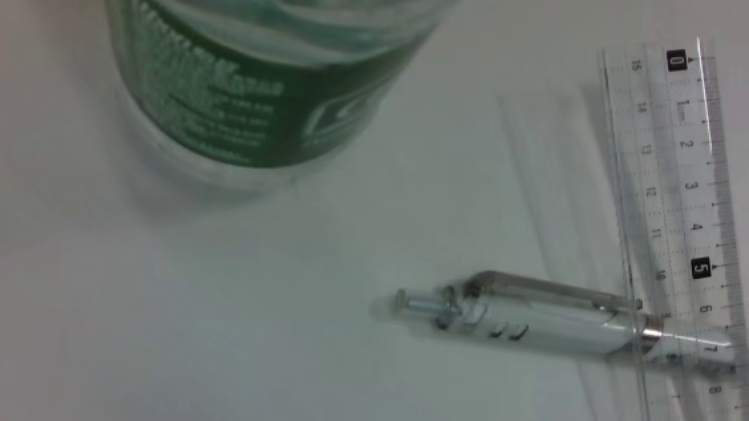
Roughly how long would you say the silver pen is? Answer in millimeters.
around 86 mm
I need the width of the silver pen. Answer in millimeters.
around 17 mm
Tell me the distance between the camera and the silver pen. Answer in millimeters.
around 194 mm
